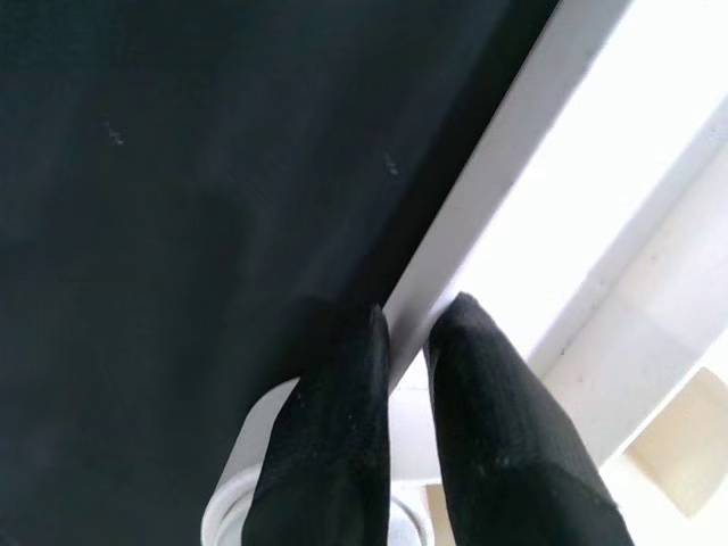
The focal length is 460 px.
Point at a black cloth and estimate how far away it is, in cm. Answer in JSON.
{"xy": [521, 482], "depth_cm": 5.7}
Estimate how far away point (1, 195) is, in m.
0.12
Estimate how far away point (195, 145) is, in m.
0.12
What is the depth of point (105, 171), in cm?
11.6
